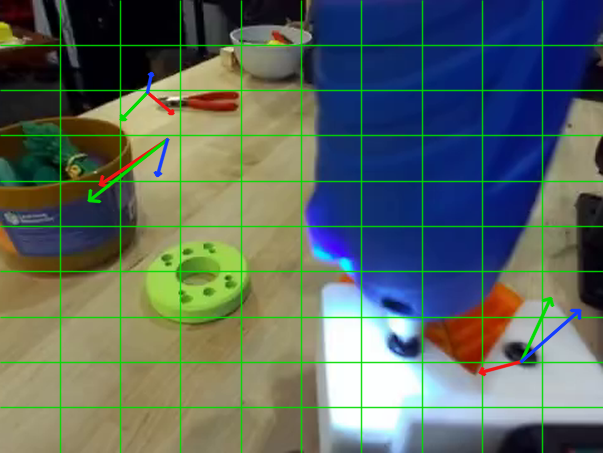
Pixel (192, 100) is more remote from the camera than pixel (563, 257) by 28.9 centimeters.
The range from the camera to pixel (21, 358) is 34.0 centimeters.
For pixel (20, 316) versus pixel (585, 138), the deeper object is pixel (585, 138).
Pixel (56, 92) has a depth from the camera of 302.3 centimeters.
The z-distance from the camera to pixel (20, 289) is 39.9 centimeters.
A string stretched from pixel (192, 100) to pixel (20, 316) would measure 47.4 centimeters.
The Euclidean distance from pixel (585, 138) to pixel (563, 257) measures 34.3 centimeters.
